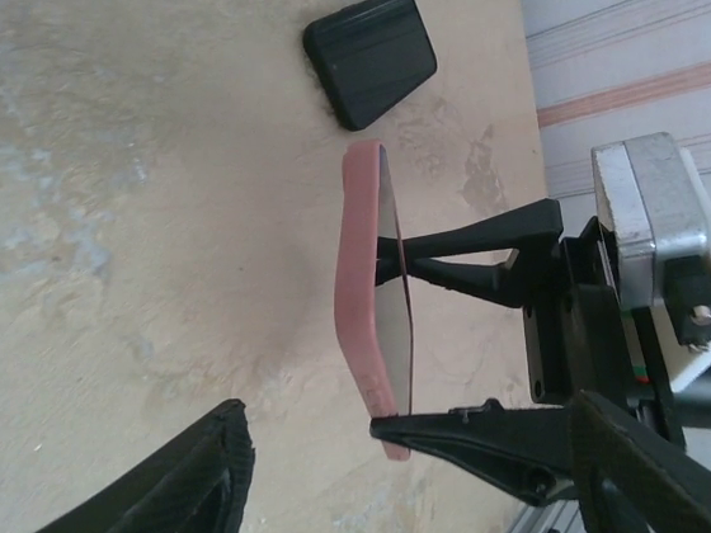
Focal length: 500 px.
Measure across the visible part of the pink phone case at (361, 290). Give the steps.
Physical size ~ 8.9 cm
Opposite edges: (353, 144), (369, 411)
Apparent size = sqrt((369 - 353)**2 + (411 - 144)**2) = 267 px
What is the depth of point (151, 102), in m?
0.227
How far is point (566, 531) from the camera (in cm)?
58.8
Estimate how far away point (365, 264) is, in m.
0.133
